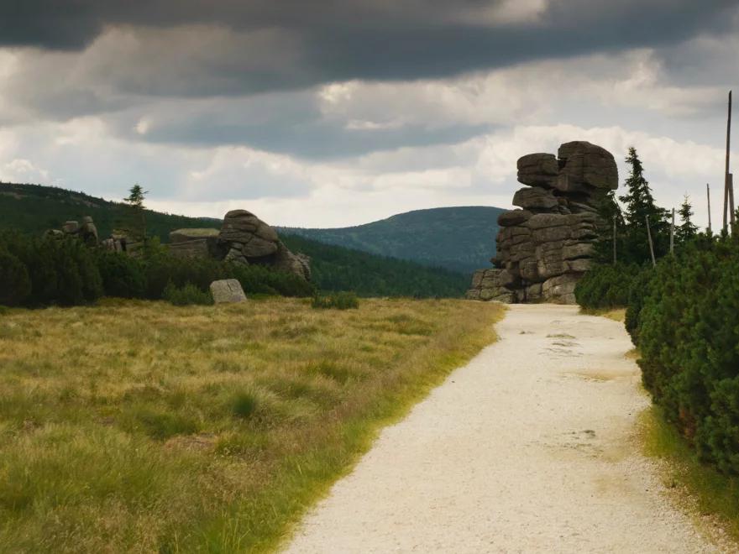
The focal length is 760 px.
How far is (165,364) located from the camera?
1903cm

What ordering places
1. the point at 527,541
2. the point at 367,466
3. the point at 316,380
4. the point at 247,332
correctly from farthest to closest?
1. the point at 247,332
2. the point at 316,380
3. the point at 367,466
4. the point at 527,541

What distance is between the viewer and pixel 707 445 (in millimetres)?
6907

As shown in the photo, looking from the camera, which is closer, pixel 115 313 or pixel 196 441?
pixel 196 441

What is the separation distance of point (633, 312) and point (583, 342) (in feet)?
11.7

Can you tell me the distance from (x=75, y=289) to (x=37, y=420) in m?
40.6

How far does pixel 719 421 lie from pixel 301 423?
726 cm

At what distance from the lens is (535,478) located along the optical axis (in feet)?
27.9

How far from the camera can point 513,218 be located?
78153mm

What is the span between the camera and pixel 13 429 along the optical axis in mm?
11376

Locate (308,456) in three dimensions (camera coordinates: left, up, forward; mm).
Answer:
(738, -2181, 9234)

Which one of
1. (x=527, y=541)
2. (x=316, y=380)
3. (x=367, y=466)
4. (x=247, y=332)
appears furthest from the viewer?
(x=247, y=332)

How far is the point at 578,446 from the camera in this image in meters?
10.1

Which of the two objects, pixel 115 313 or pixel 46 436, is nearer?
pixel 46 436

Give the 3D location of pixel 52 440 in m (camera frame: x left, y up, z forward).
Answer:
(4.18, -2.16, 10.14)

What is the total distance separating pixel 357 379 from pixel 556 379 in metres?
4.31

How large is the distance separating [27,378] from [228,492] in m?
10.7

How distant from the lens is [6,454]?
8.91 meters

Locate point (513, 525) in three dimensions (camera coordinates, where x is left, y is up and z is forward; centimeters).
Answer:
(-132, -227, 689)

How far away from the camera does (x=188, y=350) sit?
73.5 feet

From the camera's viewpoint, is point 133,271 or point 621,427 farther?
point 133,271

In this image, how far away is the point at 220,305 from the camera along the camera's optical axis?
51630mm

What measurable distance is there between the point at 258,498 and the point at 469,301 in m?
56.3
